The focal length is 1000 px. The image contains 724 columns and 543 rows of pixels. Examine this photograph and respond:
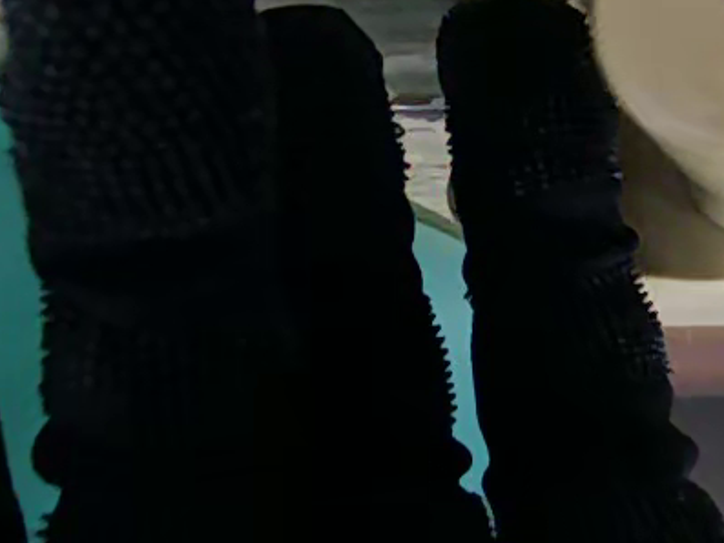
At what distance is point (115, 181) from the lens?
61 millimetres

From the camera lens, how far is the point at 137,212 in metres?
0.06

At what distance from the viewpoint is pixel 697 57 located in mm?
66

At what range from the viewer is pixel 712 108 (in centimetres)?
6.7

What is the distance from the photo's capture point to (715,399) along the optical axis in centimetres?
53.5
